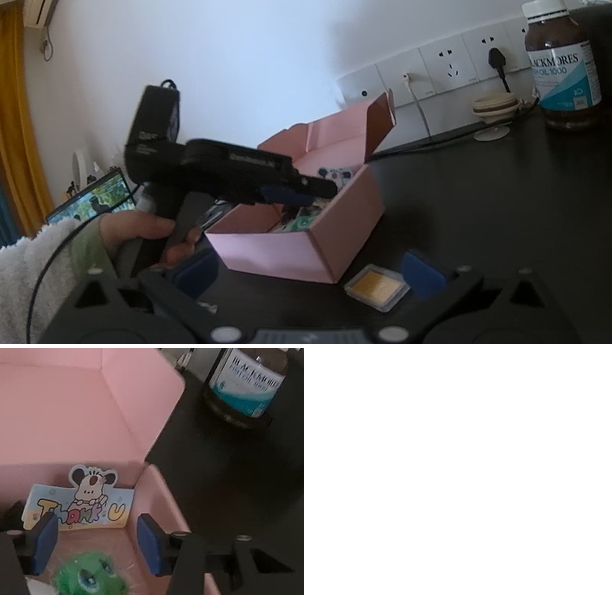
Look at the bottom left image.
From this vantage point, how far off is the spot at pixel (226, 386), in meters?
about 0.398 meters
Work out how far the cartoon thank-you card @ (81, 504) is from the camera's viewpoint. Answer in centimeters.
about 18.5 centimeters
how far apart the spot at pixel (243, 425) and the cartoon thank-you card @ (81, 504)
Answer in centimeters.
about 31.4 centimeters
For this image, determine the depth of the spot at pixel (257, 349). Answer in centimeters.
about 36.0 centimeters
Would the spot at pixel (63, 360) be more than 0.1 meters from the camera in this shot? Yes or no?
yes
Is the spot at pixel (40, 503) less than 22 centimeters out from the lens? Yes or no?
yes
